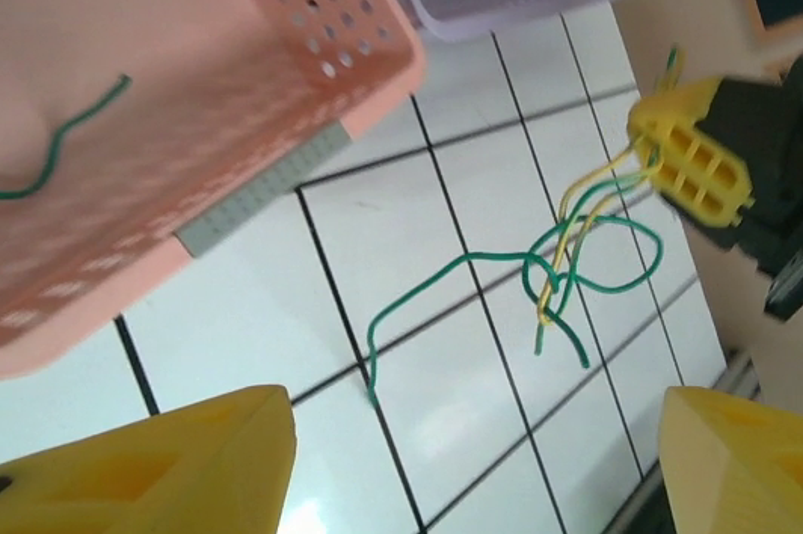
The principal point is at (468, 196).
In millimeters, how far is the grey strip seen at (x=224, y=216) from the fingertips along x, y and z, given camera axes x right, y up, z forward? Positive values mean it lies in that axis's positive direction from the fingertips.
-84, 27, 108

